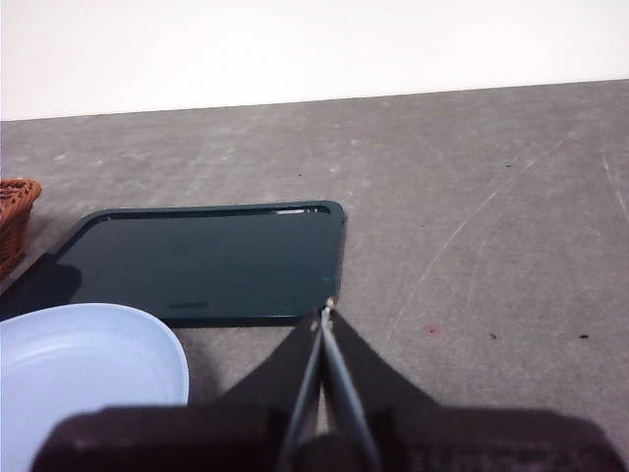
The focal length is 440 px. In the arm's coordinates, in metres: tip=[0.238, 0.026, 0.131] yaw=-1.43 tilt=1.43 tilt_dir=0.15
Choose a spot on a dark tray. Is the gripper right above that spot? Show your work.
Dark tray: at (196, 261)
Going straight down, the gripper lands: below the image
Error right in the image ≈ -0.111 m
Error up in the image ≈ 0.216 m
Image right, in the arm's axes = (cos(yaw), sin(yaw)) = (cos(-1.43), sin(-1.43)) = (0.140, -0.990)
Image up, in the arm's axes = (-sin(yaw), cos(yaw)) = (0.990, 0.140)
Move = error right * image right + error up * image up = -0.111 * (0.140, -0.990) + 0.216 * (0.990, 0.140) = (0.198, 0.140) m
New position = tip + move = (0.238, 0.026) + (0.198, 0.140) = (0.436, 0.166) m
Length of the move = sqrt(0.198^2 + 0.140^2) = 0.242 m
Lined up (within 0.02 m)? 0.242 >= 0.02, so no
